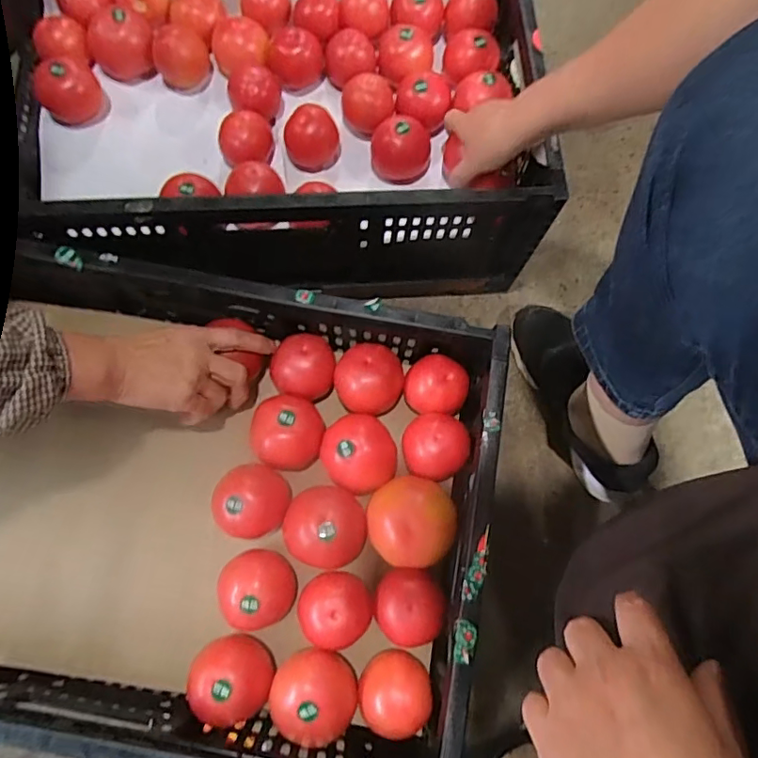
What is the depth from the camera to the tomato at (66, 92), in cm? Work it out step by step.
Opposite edges: (33, 93), (105, 93)
True size parallel to the image plane ≈ 8.5 cm
Size in pixels = 105 − 33 = 72 px
Focal length ≈ 530 px
Distance from the camera = focal length × true size / size in pixels = 530 × 8.5 / 72 = 62.6 cm
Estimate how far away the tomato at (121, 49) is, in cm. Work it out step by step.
Opposite edges: (120, 6), (121, 82)
True size parallel to the image plane ≈ 9.3 cm
Size in pixels = √((121 − 120)² + (82 − 6)²) = 76 px
Distance from the camera = focal length × true size / size in pixels = 530 × 9.3 / 76 = 64.9 cm
